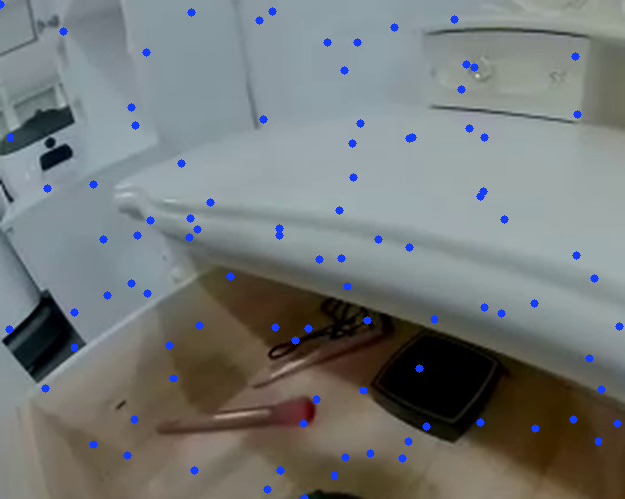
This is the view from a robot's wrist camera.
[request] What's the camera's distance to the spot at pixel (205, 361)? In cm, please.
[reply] 24.9
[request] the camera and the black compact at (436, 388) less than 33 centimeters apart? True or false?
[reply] true
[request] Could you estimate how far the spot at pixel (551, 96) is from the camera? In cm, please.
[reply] 28.2
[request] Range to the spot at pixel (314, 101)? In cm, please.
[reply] 78.2
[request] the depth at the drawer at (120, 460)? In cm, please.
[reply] 21.2
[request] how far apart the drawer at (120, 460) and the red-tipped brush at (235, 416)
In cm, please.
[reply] 9.1
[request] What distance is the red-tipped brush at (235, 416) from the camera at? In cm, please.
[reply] 21.7
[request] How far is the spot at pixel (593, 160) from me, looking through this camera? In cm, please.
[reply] 15.4
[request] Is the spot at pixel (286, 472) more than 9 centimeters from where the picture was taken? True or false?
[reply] true
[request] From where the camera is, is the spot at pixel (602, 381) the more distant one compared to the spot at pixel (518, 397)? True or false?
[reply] false
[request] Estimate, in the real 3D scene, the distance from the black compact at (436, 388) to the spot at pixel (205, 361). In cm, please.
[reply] 16.2
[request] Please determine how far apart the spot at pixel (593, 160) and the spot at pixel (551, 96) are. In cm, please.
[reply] 17.0
